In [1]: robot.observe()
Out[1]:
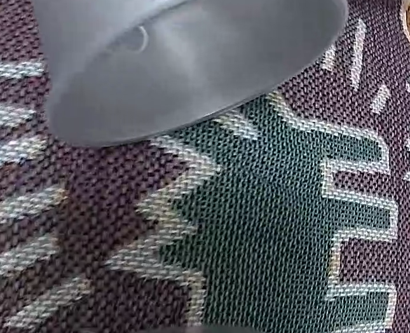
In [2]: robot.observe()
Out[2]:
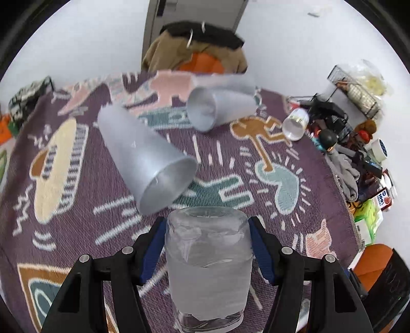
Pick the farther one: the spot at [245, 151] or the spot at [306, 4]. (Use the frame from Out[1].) spot at [245, 151]
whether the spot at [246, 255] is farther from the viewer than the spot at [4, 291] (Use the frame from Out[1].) yes
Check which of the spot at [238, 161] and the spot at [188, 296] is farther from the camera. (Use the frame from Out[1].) spot at [238, 161]
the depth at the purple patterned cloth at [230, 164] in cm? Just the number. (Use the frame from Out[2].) 27.0
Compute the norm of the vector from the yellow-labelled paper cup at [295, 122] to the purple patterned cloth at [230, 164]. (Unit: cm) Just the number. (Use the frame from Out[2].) 21.9
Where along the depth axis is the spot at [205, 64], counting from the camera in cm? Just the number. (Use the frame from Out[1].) 13.8
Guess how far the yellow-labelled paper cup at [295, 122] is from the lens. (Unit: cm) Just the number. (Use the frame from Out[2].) 33.1
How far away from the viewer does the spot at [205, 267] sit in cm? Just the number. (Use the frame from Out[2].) 7.7
